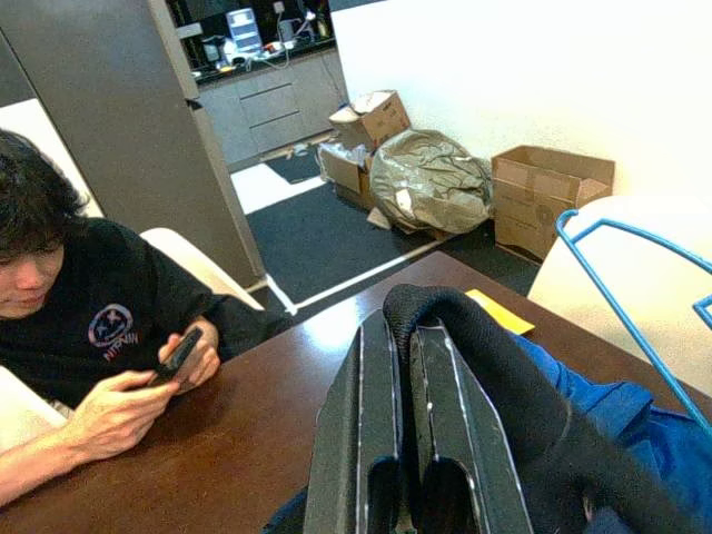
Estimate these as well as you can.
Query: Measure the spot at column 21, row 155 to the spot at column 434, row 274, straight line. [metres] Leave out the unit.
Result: 0.589
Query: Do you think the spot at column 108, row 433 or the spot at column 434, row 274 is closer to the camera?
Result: spot at column 108, row 433
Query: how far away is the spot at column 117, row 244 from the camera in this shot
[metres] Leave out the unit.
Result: 0.764
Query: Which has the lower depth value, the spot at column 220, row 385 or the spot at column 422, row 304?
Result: spot at column 422, row 304
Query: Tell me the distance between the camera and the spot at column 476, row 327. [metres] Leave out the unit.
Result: 0.101
